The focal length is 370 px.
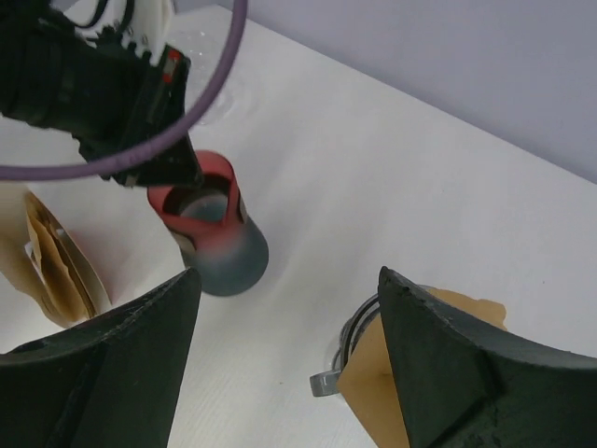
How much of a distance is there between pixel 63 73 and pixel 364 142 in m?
0.42

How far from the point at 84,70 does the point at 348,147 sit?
396 millimetres

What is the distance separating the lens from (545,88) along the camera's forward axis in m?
0.48

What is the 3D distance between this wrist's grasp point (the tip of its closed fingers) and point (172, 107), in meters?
0.17

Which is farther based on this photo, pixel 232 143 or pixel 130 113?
pixel 232 143

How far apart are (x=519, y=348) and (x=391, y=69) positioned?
58.7 centimetres

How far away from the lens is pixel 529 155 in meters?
0.56

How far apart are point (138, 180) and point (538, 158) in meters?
0.57

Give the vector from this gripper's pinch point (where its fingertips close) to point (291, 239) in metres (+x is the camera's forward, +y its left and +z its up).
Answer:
(0.337, 0.005, 0.004)

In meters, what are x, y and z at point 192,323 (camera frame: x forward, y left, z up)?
(0.136, 0.039, -0.036)

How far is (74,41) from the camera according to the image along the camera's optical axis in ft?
0.64

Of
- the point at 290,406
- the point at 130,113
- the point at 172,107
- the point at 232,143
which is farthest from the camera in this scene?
the point at 232,143

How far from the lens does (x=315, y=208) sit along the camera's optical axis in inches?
19.88

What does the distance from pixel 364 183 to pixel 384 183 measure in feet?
0.10

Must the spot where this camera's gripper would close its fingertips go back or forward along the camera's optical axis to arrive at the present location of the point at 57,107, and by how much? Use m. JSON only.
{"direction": "forward", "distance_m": 0.050}

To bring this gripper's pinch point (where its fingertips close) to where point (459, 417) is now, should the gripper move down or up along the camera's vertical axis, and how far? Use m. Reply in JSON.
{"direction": "down", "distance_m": 0.020}

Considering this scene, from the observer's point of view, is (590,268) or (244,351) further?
(590,268)

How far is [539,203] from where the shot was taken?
52.7 cm

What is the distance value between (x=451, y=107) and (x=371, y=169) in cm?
18.0

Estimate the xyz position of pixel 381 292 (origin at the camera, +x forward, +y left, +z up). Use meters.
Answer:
(0.143, -0.033, -0.026)

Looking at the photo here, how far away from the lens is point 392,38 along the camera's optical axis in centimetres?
53.4

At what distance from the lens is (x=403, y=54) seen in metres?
0.55

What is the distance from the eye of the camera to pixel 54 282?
0.39 m

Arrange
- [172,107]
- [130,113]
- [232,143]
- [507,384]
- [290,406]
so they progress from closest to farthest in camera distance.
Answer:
[507,384] → [130,113] → [172,107] → [290,406] → [232,143]

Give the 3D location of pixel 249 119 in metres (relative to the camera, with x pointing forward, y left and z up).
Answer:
(0.555, 0.074, 0.164)

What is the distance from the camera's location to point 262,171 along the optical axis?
522 mm

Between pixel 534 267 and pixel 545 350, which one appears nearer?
pixel 545 350
